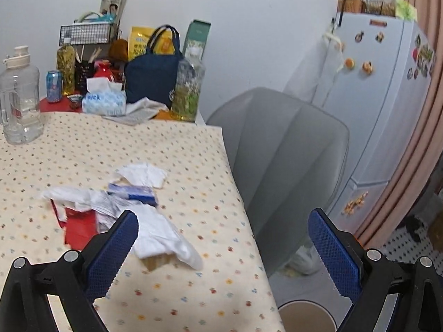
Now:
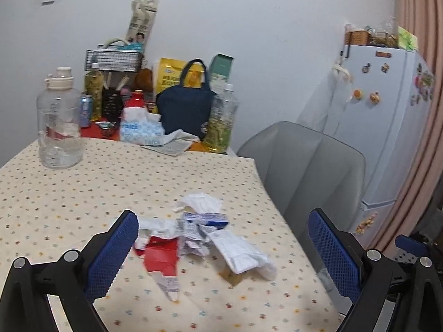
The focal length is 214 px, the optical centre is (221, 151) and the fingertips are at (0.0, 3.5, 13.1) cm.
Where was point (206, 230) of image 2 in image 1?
[121, 204]
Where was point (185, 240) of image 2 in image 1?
[97, 214]
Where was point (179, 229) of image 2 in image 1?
[101, 201]
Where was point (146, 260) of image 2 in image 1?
[67, 233]
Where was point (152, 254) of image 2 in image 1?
[72, 227]
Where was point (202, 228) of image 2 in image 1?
[117, 201]
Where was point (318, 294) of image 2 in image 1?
[256, 294]
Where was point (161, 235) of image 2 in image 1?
[80, 207]
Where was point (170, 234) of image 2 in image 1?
[89, 206]
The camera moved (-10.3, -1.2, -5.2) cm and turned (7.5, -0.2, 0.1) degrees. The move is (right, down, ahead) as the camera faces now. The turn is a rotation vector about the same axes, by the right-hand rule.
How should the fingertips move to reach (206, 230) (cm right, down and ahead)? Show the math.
Match in image 1: (121, 204)
Lens distortion: too large to triangulate
Depth by eye ≈ 28.3 cm
Right of the camera ≈ -2.1 cm
Down from the camera ≈ 11.0 cm
From the fingertips = (right, down, depth) - fingertips = (-2.1, 11.0, 28.3) - (0.0, 3.5, 13.1) = (-2.1, 7.5, 15.2) cm
Would the fingertips close on that exact spot? no
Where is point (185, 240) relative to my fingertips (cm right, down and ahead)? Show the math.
Match in image 1: (97, 214)
Lens distortion: too large to triangulate
Depth by eye ≈ 26.4 cm
Right of the camera ≈ -4.9 cm
Down from the camera ≈ 11.9 cm
From the fingertips = (right, down, depth) - fingertips = (-4.9, 11.9, 26.4) - (0.0, 3.5, 13.1) = (-4.9, 8.4, 13.3) cm
Would the fingertips close on that exact spot? no
